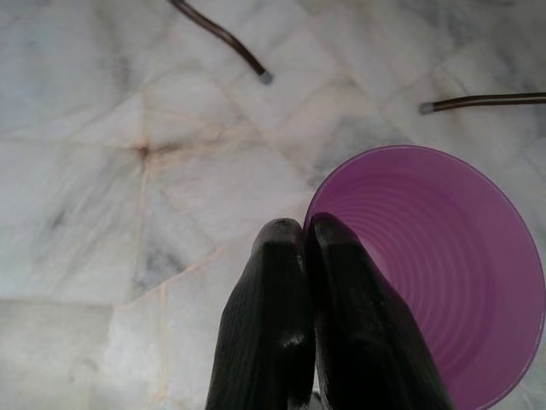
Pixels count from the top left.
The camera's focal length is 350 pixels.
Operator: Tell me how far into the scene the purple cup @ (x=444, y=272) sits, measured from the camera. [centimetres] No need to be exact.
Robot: Around 13 cm.
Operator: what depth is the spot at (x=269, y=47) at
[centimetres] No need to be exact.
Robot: Around 83 cm.
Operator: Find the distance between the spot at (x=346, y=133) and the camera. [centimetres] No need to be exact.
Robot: Around 79 cm.
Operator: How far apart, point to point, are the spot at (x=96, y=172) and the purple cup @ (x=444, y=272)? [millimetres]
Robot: Around 739 mm.
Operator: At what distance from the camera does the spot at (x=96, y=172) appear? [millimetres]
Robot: Around 719 mm.
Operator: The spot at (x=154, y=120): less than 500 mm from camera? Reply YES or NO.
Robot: NO.
